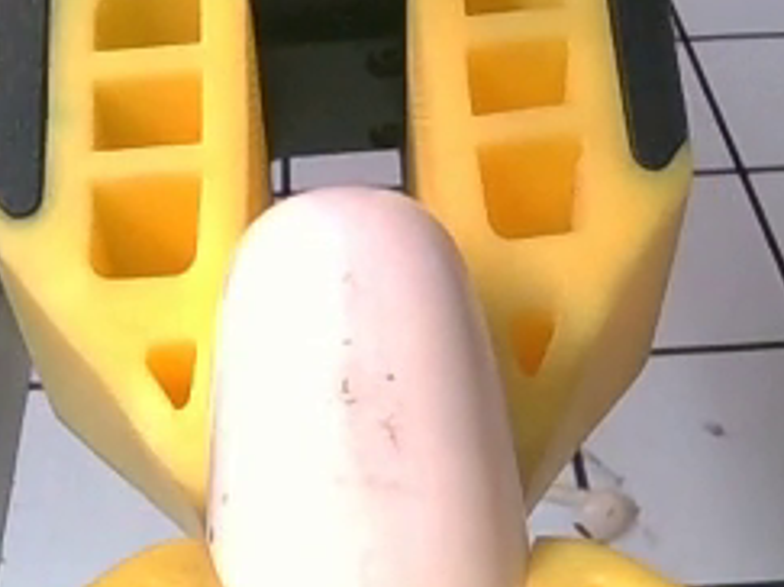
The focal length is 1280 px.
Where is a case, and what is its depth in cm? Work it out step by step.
Position in the image: (353, 469)
Endpoints: (211, 553), (527, 553)
Apparent size = 527 - 211 = 316 px
Real size ≈ 2.1 cm
Distance from the camera = focal length * real size / apparent size = 1280 * 2.1 / 316 = 8.5 cm
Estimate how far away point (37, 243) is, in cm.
11.9
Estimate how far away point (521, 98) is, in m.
0.131
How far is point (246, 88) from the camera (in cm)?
12.7
